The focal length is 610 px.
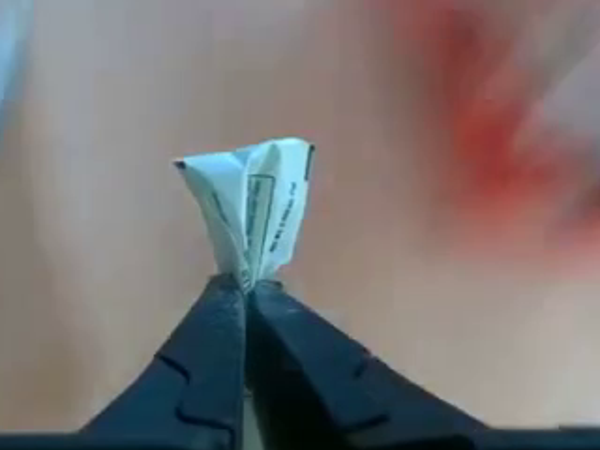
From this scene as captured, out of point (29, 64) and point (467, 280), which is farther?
point (467, 280)

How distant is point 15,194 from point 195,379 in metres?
0.133

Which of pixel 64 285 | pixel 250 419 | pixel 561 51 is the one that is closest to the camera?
pixel 250 419

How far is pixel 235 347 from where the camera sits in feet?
0.258

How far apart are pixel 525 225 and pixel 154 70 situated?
5.35 inches

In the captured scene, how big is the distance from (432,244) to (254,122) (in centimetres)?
7.1

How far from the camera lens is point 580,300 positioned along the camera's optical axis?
0.222m

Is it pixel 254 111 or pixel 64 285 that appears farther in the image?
pixel 254 111

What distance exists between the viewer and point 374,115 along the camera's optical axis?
0.707 ft

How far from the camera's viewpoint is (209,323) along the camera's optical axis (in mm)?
86

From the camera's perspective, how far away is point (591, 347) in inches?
8.64

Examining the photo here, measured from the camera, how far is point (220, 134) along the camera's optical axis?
0.198 metres

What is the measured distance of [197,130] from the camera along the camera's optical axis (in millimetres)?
196

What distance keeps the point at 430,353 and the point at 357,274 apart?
0.033 meters

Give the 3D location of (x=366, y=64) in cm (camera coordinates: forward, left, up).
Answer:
(21.9, -2.2, 5.6)

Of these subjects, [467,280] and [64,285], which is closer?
[64,285]

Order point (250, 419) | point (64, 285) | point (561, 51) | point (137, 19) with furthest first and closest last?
point (561, 51), point (137, 19), point (64, 285), point (250, 419)

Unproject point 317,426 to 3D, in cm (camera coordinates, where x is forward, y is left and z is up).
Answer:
(6.7, -0.2, -2.1)

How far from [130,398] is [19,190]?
13.4 centimetres

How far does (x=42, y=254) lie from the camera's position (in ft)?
0.573

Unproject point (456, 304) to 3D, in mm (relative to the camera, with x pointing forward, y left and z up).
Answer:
(209, -49, -25)

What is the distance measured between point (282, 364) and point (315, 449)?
0.014 meters

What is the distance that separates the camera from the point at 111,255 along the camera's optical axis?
0.181 meters
